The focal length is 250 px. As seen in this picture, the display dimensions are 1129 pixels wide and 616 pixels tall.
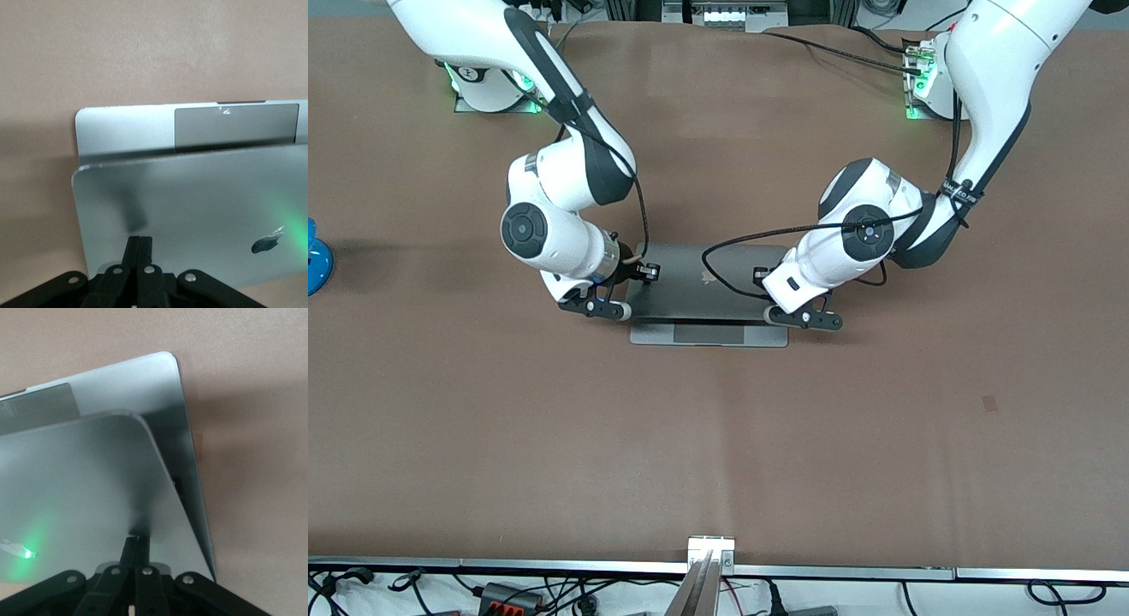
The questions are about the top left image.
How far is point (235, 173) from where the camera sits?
18.6cm

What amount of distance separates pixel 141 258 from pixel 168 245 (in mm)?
77

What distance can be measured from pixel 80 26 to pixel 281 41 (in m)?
0.185

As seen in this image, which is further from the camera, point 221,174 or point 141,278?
point 221,174

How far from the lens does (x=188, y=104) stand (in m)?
0.222

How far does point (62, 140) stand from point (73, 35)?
0.083 meters

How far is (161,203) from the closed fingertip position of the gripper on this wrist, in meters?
0.035

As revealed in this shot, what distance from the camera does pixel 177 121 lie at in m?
0.222

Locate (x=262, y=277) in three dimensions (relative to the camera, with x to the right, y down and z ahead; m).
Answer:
(0.127, 0.144, 0.284)

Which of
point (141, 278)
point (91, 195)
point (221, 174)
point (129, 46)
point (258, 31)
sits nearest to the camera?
point (141, 278)

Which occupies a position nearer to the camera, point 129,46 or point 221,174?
point 221,174

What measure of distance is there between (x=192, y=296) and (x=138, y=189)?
80 millimetres

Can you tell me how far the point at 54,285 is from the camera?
0.105 metres

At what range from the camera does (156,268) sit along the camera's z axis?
0.389 ft

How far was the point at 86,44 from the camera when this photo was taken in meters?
0.194

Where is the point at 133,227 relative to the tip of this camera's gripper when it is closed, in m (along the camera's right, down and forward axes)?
(-0.006, -0.010, 0.018)

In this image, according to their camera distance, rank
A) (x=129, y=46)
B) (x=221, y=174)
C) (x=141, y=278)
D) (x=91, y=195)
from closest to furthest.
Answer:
(x=141, y=278) → (x=91, y=195) → (x=221, y=174) → (x=129, y=46)

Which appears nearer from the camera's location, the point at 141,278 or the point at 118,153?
the point at 141,278

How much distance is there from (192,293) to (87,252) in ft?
0.344

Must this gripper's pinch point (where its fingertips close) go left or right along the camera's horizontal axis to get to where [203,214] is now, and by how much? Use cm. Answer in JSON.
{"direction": "right", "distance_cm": 4.8}

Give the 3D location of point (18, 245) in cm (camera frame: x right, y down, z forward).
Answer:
(-11.9, 8.0, 21.6)

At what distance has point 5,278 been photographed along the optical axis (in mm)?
220

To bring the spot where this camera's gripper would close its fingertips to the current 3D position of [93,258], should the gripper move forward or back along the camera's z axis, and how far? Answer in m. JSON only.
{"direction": "forward", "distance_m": 0.023}

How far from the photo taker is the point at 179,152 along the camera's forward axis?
9.02 inches

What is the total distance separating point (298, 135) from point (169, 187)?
17.1cm

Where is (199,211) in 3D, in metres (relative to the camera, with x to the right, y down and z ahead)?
(0.035, 0.045, 0.194)

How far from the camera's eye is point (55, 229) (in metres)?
0.221
